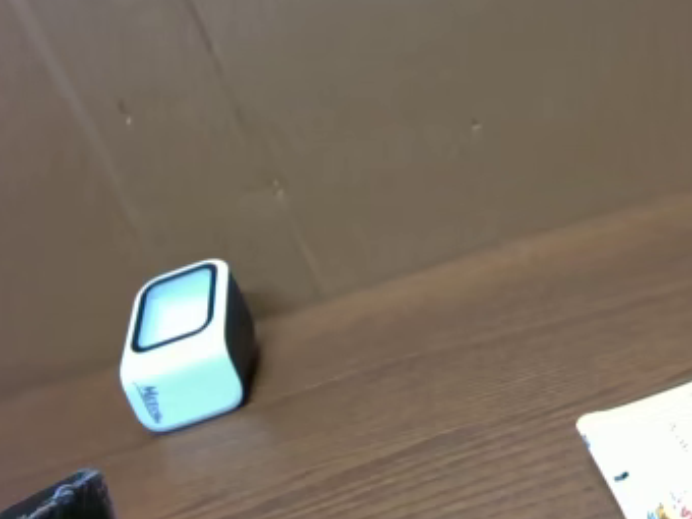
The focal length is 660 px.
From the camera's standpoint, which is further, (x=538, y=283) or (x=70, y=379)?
(x=70, y=379)

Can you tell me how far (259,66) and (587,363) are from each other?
38.1cm

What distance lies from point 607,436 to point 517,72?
0.380 metres

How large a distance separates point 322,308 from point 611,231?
0.282 meters

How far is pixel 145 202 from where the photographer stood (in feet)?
2.193

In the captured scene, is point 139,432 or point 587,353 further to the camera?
point 139,432

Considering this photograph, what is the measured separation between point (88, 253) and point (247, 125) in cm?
21.8

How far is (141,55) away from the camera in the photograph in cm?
61.0

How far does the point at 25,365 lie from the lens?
767mm

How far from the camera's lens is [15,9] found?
1.998 feet

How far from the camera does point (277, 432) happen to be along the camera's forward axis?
48.4 cm

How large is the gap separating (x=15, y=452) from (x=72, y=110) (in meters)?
0.313

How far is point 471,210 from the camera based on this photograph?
62.3 centimetres

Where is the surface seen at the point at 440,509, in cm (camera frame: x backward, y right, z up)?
(-34.9, 5.2, -13.4)

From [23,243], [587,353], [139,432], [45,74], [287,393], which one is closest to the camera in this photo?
[587,353]

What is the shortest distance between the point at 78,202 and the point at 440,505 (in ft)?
1.593

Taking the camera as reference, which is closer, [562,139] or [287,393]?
[287,393]

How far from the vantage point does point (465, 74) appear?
57.4cm

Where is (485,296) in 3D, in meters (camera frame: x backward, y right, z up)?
(-0.545, 0.118, -0.031)

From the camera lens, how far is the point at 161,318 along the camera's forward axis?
1.878 feet

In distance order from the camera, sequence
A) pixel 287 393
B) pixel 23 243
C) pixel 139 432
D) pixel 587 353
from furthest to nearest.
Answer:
pixel 23 243 > pixel 139 432 > pixel 287 393 > pixel 587 353

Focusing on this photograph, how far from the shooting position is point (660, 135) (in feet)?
1.868

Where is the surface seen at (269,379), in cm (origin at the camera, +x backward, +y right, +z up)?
(-56.0, -6.1, -10.0)
